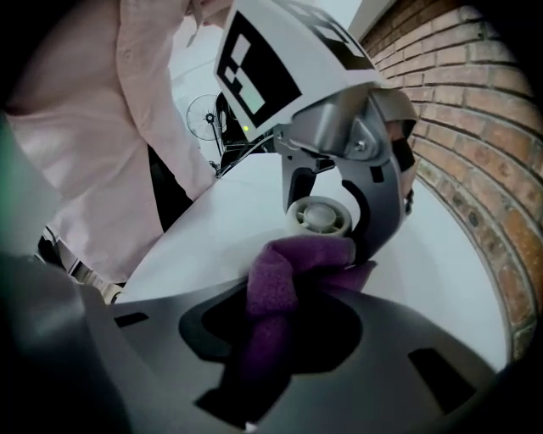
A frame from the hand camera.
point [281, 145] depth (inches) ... 4.5
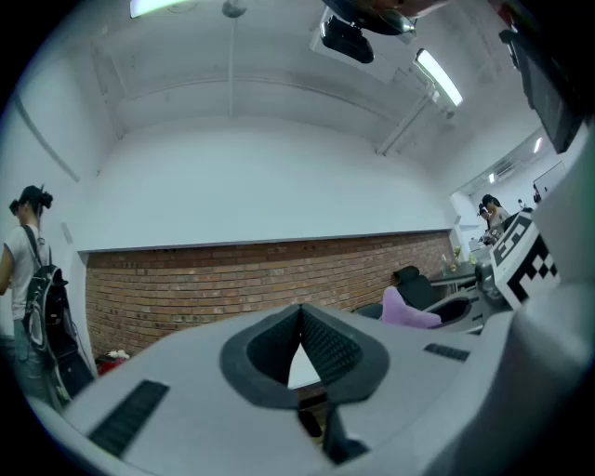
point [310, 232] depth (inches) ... 41.9
